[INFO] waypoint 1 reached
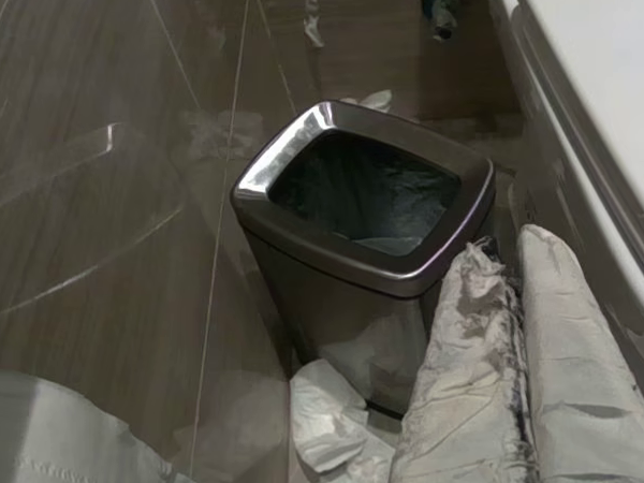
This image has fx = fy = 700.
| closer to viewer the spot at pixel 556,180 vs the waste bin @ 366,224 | spot at pixel 556,180 |
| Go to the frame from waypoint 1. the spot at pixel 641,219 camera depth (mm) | 394 |
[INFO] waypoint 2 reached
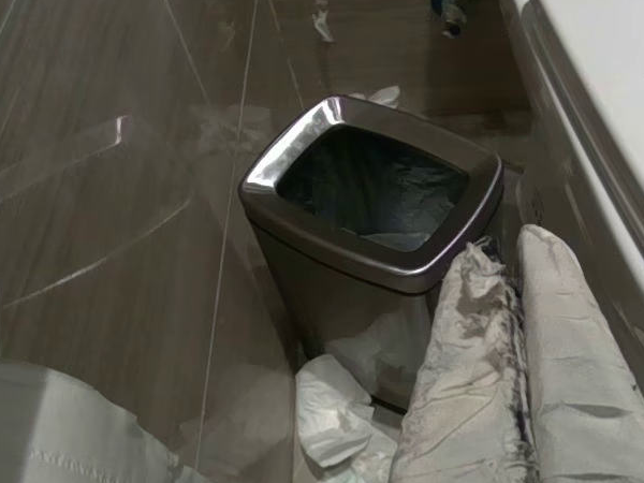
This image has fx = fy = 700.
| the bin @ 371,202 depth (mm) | 773 |
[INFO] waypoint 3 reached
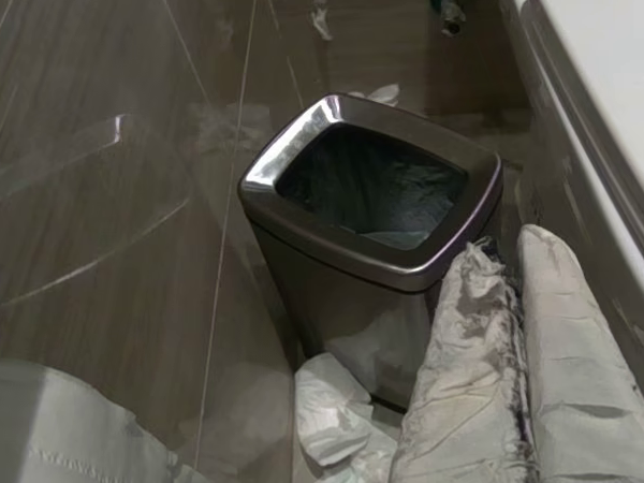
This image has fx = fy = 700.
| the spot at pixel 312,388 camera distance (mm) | 827 |
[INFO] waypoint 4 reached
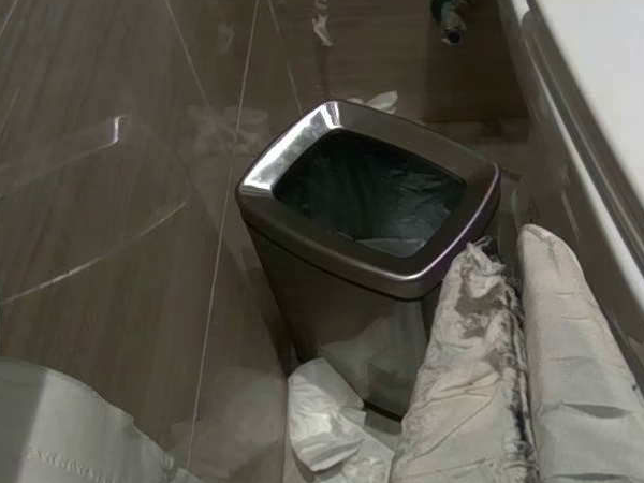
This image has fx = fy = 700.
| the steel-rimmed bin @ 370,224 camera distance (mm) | 787 |
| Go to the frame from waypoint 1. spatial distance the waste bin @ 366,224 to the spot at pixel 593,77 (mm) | 363 |
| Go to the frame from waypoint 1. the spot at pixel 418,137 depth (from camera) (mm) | 694 |
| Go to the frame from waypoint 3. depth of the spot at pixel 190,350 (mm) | 553 |
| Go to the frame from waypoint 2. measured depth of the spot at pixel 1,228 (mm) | 351 |
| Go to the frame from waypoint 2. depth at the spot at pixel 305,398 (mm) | 831 |
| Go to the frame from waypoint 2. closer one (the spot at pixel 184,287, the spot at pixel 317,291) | spot at pixel 184,287 |
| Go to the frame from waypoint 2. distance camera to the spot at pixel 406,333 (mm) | 643 |
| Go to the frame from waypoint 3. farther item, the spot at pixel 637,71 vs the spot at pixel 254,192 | spot at pixel 254,192 |
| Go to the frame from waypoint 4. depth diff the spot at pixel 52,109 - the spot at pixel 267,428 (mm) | -356 |
